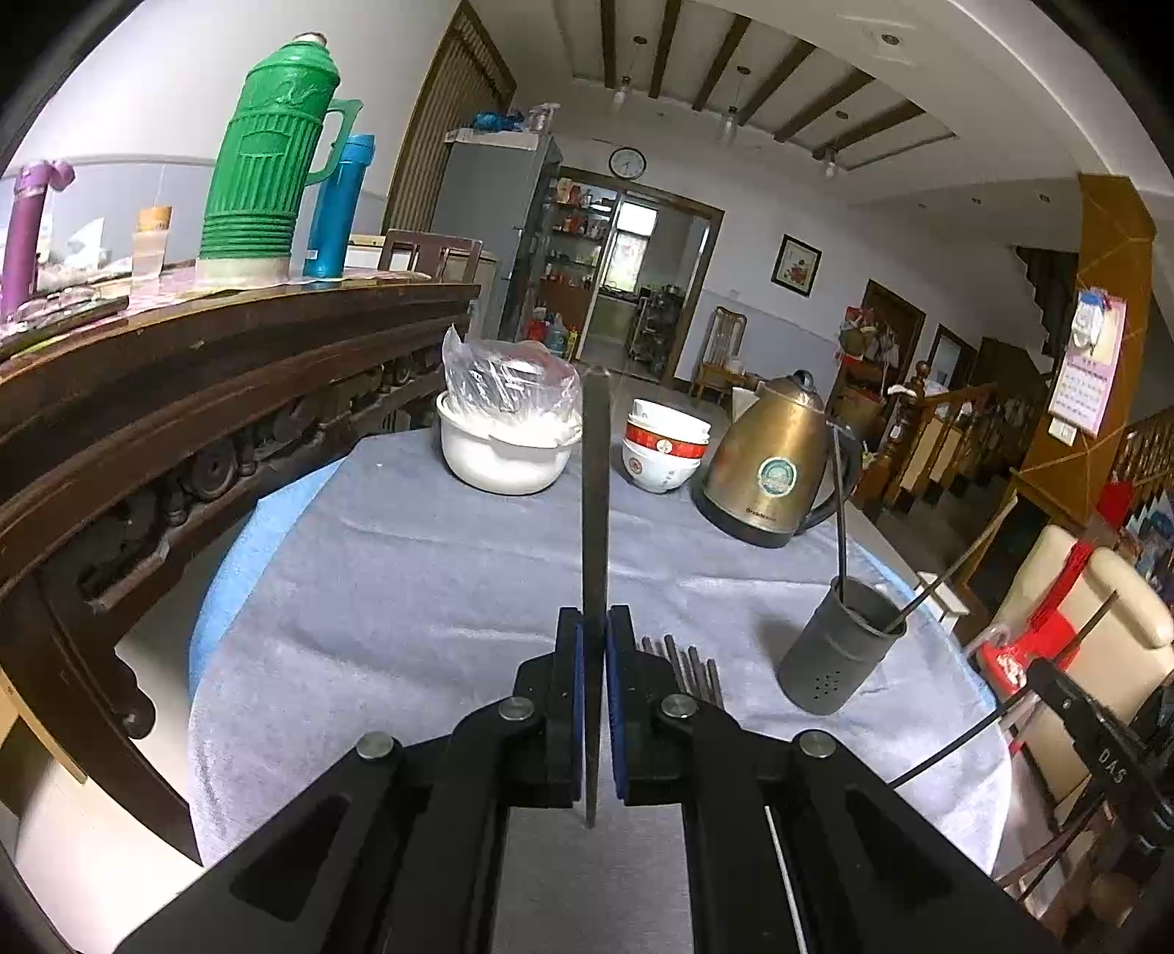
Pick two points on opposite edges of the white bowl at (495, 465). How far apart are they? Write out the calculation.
Real size ≈ 14.6 cm
Edge pixels: (441, 433), (561, 472)
Size in the image = sqrt((561 - 441)^2 + (472 - 433)^2) = 126 px
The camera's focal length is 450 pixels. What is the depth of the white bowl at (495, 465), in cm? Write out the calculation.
Distance from the camera = focal length * real size / size in the image = 450 * 14.6 / 126 = 52.1 cm
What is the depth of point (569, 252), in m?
4.085
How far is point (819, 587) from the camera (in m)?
0.516
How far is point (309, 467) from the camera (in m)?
0.454
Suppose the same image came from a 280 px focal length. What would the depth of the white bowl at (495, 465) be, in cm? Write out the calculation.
Distance from the camera = focal length * real size / size in the image = 280 * 14.6 / 126 = 32.4 cm
